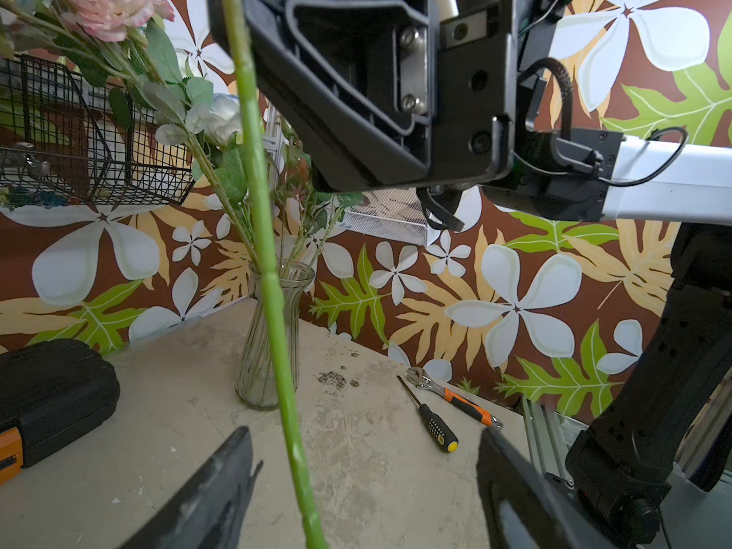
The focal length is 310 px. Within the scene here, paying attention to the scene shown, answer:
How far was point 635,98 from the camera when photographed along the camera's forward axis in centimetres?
51.4

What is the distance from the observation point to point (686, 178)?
22.2 centimetres

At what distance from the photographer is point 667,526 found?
1.532ft

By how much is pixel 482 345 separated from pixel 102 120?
0.783 meters

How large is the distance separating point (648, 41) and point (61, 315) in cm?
101.8

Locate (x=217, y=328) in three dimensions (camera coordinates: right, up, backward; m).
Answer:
(-0.322, -0.110, -0.667)

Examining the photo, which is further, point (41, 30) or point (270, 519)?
point (270, 519)

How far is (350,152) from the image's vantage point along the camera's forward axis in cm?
11.0

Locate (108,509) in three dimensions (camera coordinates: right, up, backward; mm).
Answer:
(-271, -232, -325)

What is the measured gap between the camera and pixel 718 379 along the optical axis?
30.0 centimetres

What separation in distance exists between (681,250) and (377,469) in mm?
450

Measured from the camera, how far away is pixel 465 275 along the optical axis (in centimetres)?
68.0

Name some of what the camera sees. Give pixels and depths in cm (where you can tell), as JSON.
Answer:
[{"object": "wrench", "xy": [456, 396], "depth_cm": 61.5}, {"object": "black case", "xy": [14, 394], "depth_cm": 34.2}, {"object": "stem", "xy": [283, 381]}, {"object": "vase", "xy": [252, 376], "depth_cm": 48.3}, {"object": "screwdriver", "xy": [432, 423], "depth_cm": 52.5}]

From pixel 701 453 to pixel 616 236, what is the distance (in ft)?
1.292

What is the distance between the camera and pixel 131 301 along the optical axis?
57.4 cm

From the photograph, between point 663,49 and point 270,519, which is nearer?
point 270,519

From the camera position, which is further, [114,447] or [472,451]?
[472,451]

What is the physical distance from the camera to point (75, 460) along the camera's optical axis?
36.2cm
